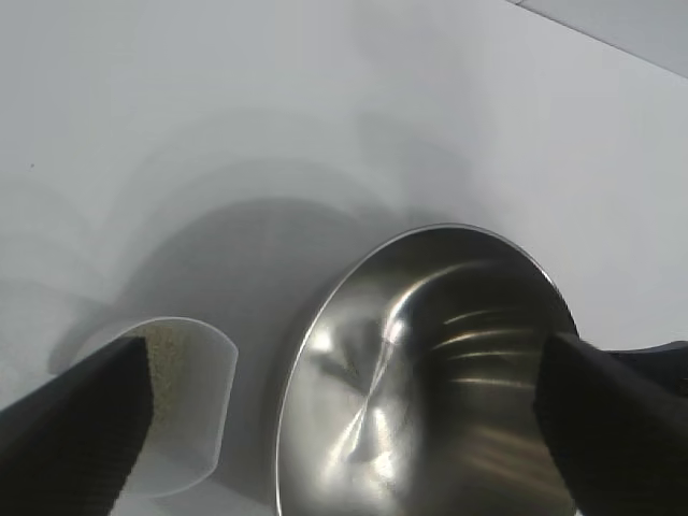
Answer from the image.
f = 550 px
[request] Compared to the spot at pixel (104, 433), how much farther from the lens is the spot at pixel (206, 176), in inches? A rough figure will do.
[reply] Measured from the camera, the spot at pixel (206, 176) sits behind the spot at pixel (104, 433) by 9 inches.
[request] Where along the depth axis is the spot at pixel (434, 363), counting from the camera, in inches? A rough figure will do.
[reply] In camera coordinates, the spot at pixel (434, 363) has a depth of 15 inches.
[request] Give me the direct distance from the spot at pixel (434, 363) to the spot at pixel (82, 288). [inches] A rough figure will do.
[reply] The real-world distance between the spot at pixel (434, 363) and the spot at pixel (82, 288) is approximately 9 inches.
[request] Distance between the spot at pixel (206, 176) and the spot at pixel (104, 433) please
[inches] A rough figure will do.
[reply] The real-world distance between the spot at pixel (206, 176) and the spot at pixel (104, 433) is approximately 10 inches.
[request] What depth does the camera see the spot at pixel (82, 288) at, in inches? A rough figure will do.
[reply] Relative to the camera, the spot at pixel (82, 288) sits at a depth of 11 inches.
[request] What's the 3D distance the spot at pixel (583, 94) to the spot at pixel (456, 368), in inches? A rough figure will do.
[reply] A straight line from the spot at pixel (583, 94) to the spot at pixel (456, 368) would be 13 inches long.
